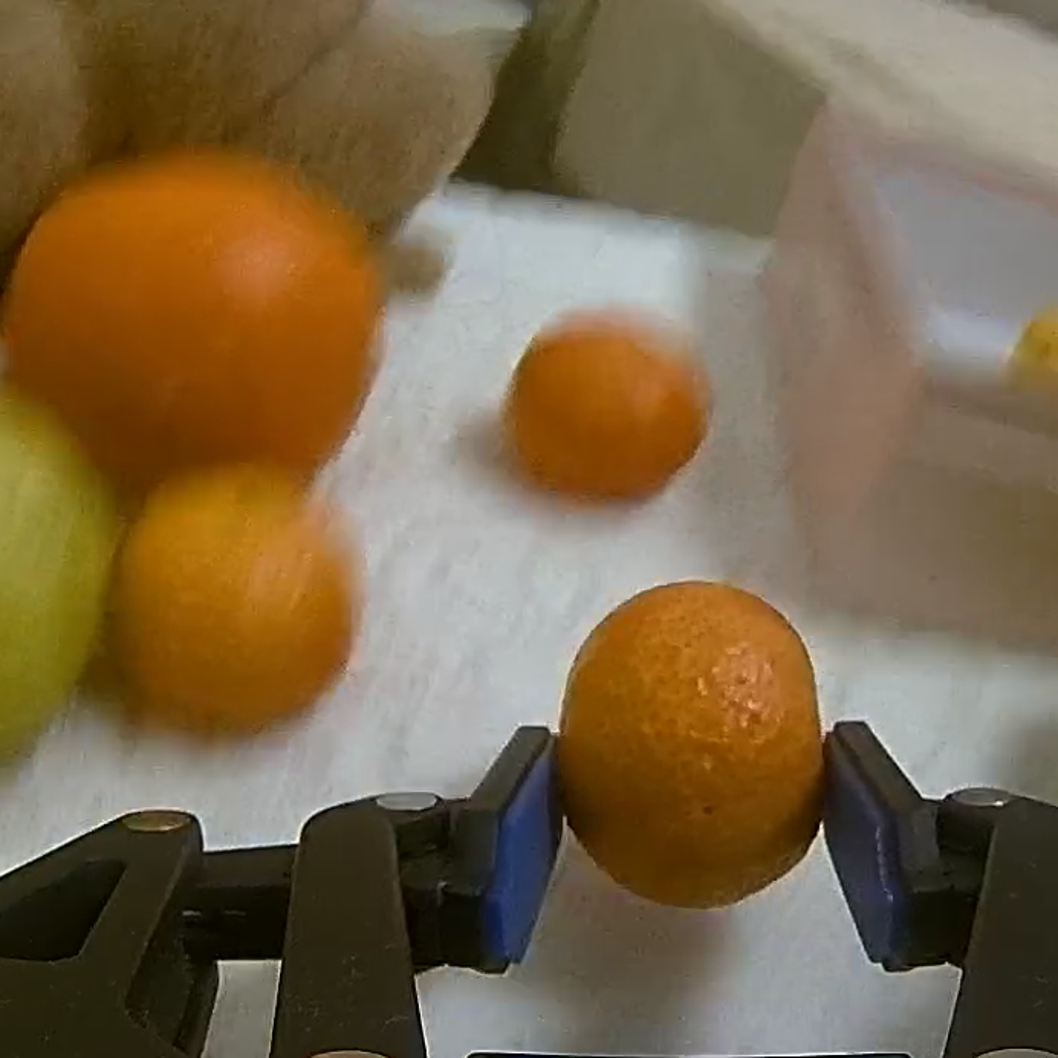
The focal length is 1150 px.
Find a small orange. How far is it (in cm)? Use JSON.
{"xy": [691, 720], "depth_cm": 13.2}
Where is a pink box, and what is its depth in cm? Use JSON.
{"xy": [971, 500], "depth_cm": 23.4}
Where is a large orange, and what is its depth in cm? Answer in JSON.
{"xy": [190, 314], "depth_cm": 19.1}
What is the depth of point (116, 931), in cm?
7.3
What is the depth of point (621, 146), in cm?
121.2
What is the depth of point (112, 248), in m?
0.19
